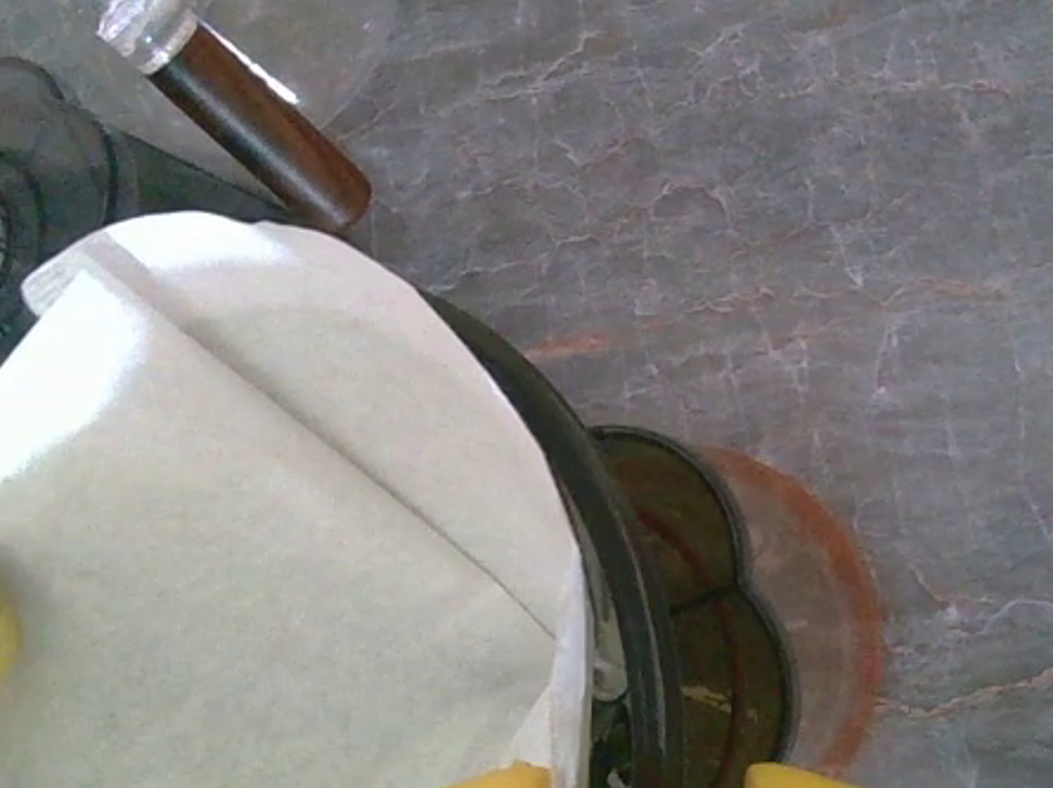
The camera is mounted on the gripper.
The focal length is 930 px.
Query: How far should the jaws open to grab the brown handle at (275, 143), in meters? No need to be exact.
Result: The brown handle at (275, 143) has a width of 0.02 m.
